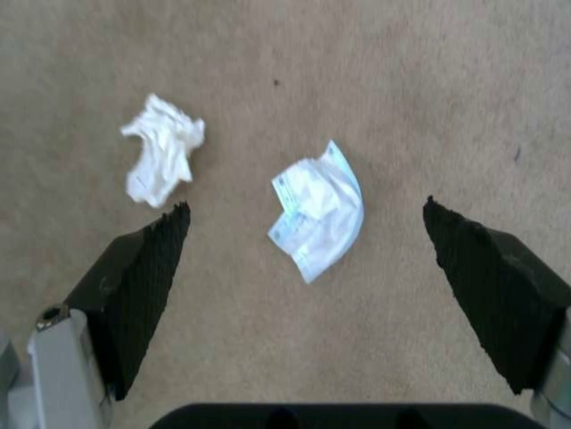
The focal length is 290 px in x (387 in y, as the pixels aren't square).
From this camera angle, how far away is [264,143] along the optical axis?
33.8cm

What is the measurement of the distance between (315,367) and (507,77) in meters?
0.354

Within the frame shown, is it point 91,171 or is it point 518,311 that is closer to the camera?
point 518,311

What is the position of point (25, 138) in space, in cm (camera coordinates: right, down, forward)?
(-29.8, -6.7, 33.5)

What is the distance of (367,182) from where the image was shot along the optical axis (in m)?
0.332

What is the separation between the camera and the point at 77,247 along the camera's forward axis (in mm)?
313

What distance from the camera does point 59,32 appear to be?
361 millimetres

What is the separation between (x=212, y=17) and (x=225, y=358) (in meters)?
0.309

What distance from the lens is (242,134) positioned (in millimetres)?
340

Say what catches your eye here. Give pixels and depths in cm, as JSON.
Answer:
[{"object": "pale bluish tissue", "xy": [319, 209], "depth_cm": 29.6}, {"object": "carpet", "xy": [417, 89], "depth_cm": 35.4}]

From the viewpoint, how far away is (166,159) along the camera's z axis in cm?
31.4

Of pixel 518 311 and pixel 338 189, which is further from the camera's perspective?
pixel 338 189

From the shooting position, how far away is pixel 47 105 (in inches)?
13.51

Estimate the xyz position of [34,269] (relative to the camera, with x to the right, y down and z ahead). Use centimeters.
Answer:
(-26.5, 4.2, 30.8)

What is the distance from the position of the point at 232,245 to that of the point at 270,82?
0.155m

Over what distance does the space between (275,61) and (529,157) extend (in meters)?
0.314

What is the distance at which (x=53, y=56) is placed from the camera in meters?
0.355
